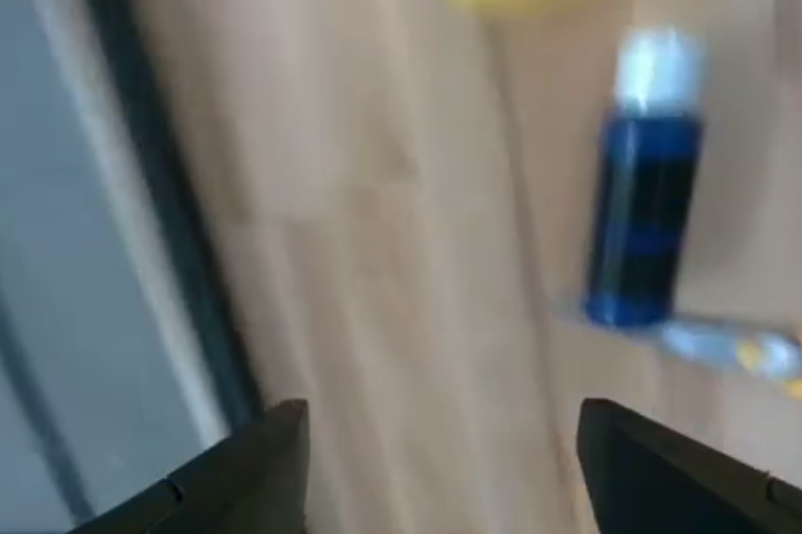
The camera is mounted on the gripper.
please estimate depth for the blue paint bottle 20.5 centimetres
Tell me how long the blue paint bottle is, end to end. 10.6 centimetres
how far away is the blue paint bottle @ (651, 127) from the white cap @ (661, 62) 2.4 centimetres
Determine the physical width of the white cap. 2.9 centimetres
Grasp planning: width of the blue paint bottle? 3.1 centimetres
